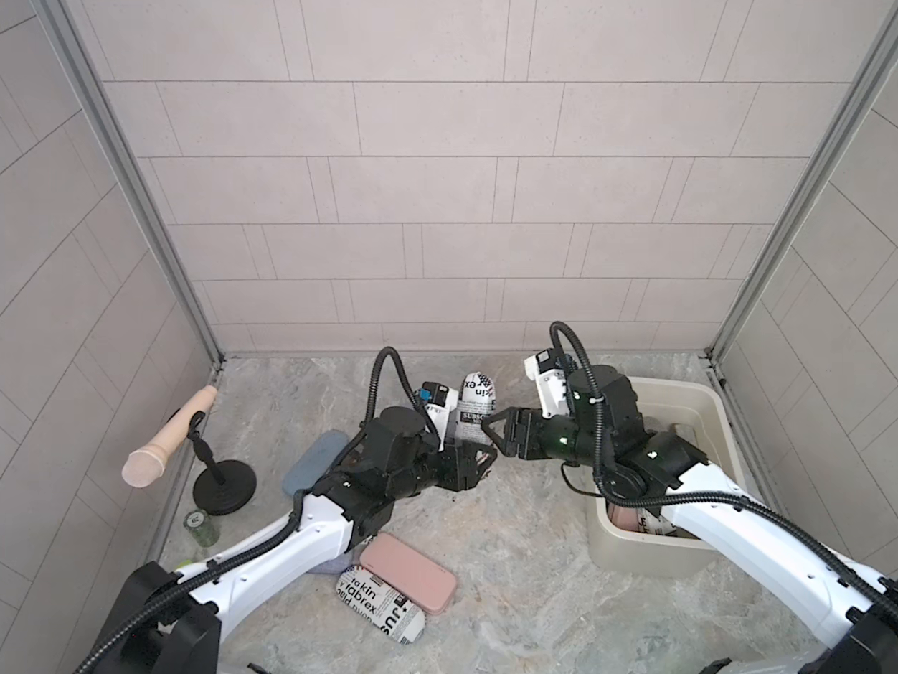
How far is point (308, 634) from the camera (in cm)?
83.1
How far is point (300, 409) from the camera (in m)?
1.125
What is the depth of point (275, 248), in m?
1.049
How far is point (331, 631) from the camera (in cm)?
83.3
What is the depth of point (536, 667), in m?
0.802
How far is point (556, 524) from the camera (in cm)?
95.4
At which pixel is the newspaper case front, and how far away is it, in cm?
(401, 620), 81.3 cm
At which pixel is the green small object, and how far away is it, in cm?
(203, 527), 87.3 cm
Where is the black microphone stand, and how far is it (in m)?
(219, 489), 0.965 m
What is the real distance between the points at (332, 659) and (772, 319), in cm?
103.4
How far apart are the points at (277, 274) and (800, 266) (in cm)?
102.0
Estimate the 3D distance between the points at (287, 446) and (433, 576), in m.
0.407
